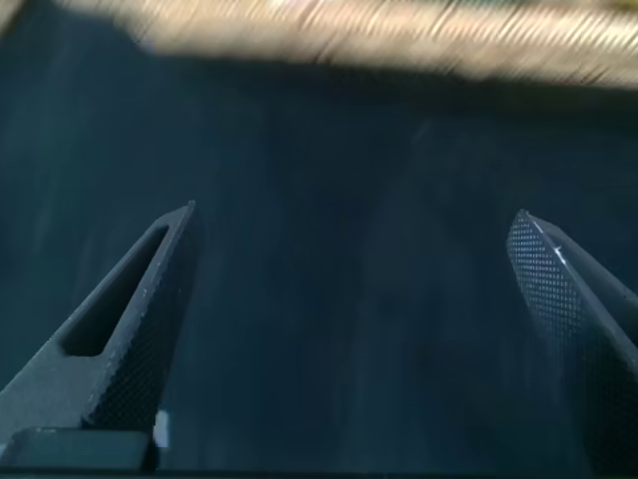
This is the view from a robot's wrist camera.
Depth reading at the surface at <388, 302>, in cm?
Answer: The distance from the camera to the surface at <388, 302> is 26.2 cm.
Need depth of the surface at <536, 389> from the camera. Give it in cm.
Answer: In camera coordinates, the surface at <536, 389> has a depth of 24.9 cm.
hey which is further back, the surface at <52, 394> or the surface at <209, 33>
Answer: Comparing the surface at <209, 33> and the surface at <52, 394>, the more distant object is the surface at <209, 33>.
